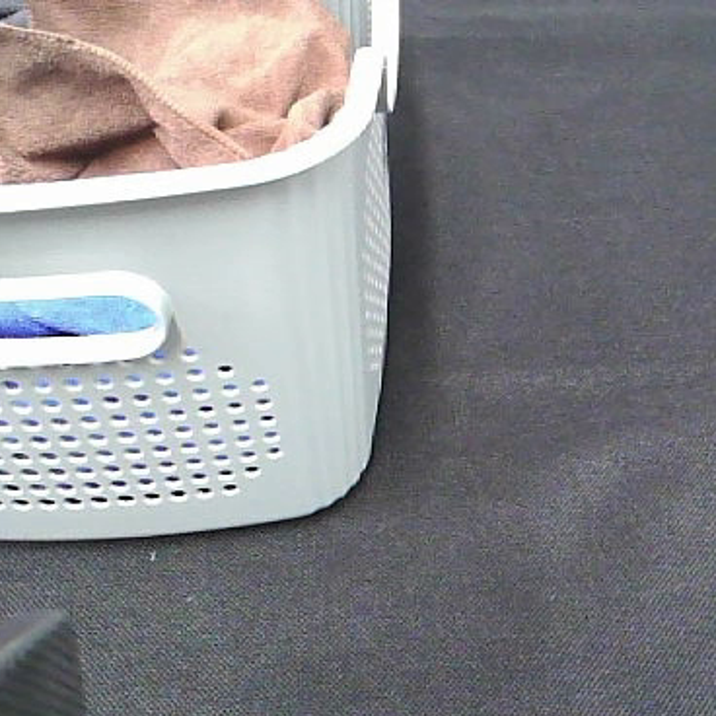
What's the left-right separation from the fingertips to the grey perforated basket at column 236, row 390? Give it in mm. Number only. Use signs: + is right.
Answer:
-79
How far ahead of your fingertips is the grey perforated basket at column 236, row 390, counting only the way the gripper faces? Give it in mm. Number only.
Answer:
229
